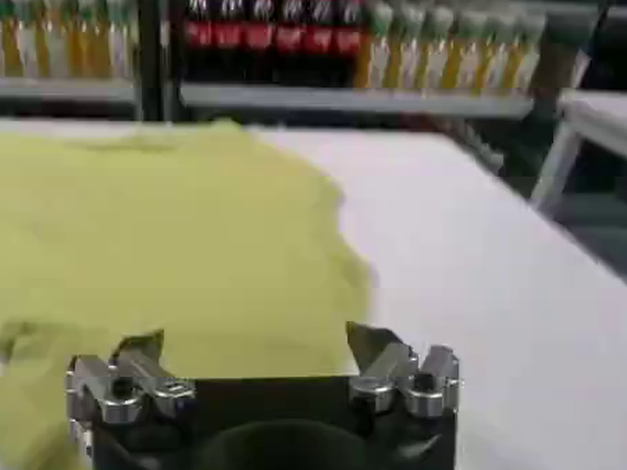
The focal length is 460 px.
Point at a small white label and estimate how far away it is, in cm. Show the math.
Pixel: (27, 46)
Edges: (25, 28), (30, 77)
Size in pixels = √((30 − 25)² + (77 − 28)²) = 49 px
Real size ≈ 11.1 cm
Depth = focal length × real size / size in pixels = 460 × 11.1 / 49 = 104.2 cm
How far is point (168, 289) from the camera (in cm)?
34.9
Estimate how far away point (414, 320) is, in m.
0.337
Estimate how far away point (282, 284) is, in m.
0.362
